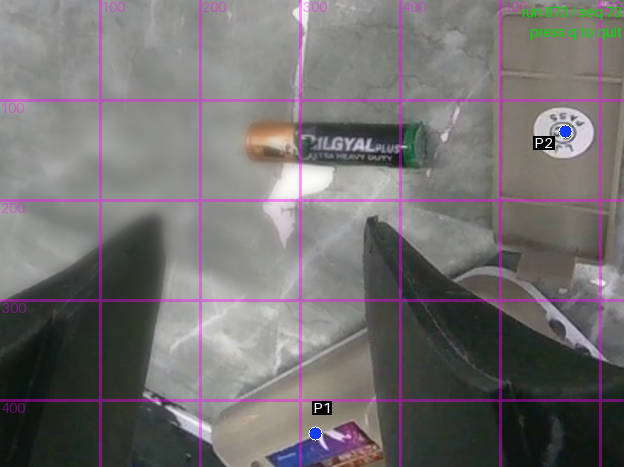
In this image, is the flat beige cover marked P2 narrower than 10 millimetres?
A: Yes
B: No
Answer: B: No
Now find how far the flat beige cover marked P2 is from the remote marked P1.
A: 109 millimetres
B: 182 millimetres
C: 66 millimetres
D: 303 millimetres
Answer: A: 109 millimetres
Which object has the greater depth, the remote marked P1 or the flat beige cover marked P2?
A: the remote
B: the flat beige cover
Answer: A: the remote
